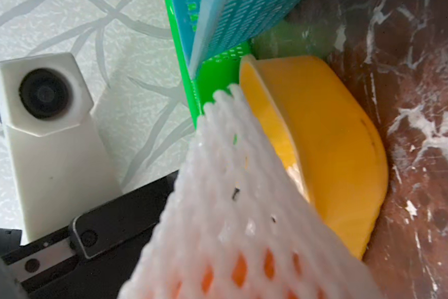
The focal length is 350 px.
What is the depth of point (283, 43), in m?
0.379
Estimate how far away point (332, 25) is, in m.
0.264
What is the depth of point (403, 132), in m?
0.210
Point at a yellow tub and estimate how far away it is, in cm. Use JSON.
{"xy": [318, 129], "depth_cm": 21.7}
